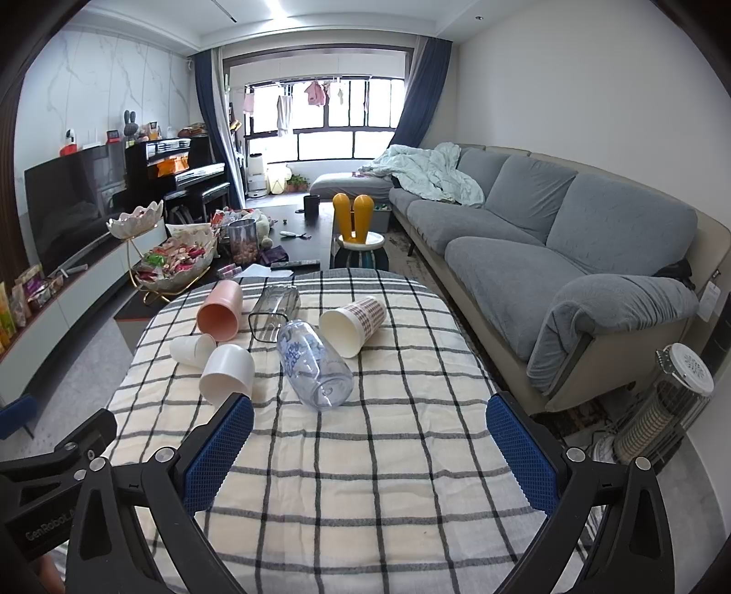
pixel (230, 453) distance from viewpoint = 8.0 centimeters
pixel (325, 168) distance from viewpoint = 421.8 centimeters
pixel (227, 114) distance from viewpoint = 251.8 centimeters
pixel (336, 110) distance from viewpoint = 364.8 centimeters
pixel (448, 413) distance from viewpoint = 32.3 centimeters
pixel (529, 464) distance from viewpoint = 6.8 centimeters
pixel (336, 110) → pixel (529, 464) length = 492.6 centimeters
